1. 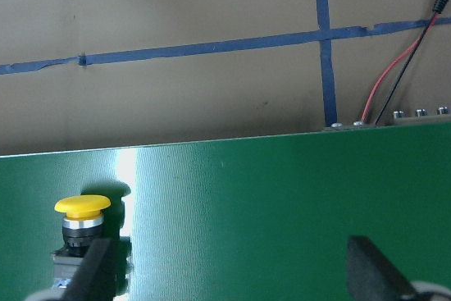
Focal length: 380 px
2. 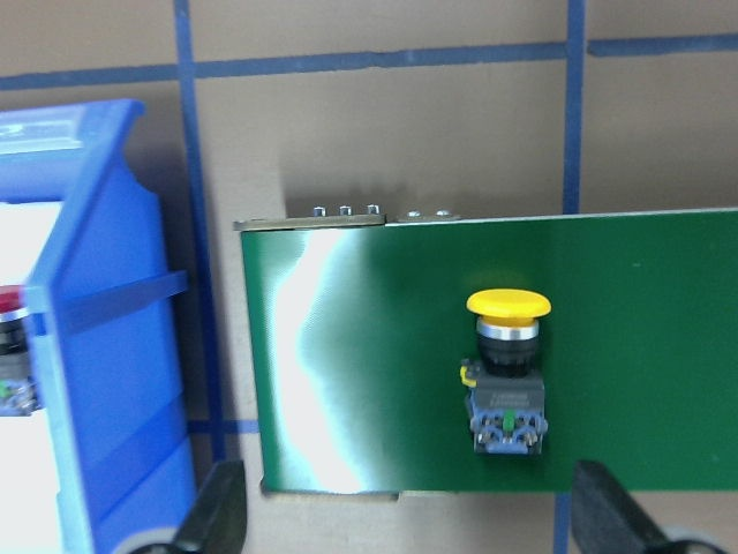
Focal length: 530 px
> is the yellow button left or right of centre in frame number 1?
Left.
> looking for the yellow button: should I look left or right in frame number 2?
Right.
